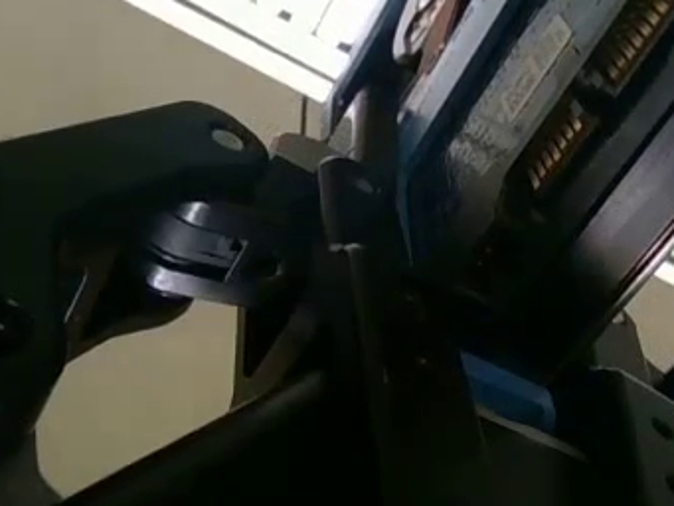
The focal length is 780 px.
Which of the point at (437, 153) and the point at (82, 287) is at the front, depth-wise?
Answer: The point at (82, 287)
Between the point at (250, 451) and the disk located at (574, 34), which is further from where the shot was taken?
Answer: The disk located at (574, 34)
Check whether the distance from the camera to the point at (198, 167) exceeds 70 mm. (yes/no)
Answer: Yes
Report the depth value at the point at (151, 257). (Unit: millimeters)
Answer: 99 mm
